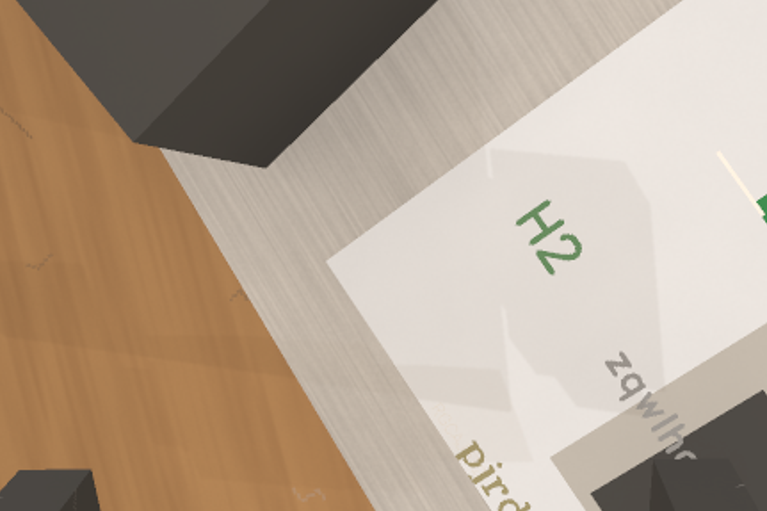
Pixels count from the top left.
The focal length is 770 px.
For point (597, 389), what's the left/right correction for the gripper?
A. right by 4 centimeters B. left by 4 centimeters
A
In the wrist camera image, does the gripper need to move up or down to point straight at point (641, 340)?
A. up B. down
A
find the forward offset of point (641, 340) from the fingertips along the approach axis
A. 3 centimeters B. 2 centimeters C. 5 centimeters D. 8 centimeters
A
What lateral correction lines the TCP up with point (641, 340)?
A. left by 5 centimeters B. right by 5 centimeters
B
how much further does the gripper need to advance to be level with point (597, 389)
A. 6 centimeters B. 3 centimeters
B
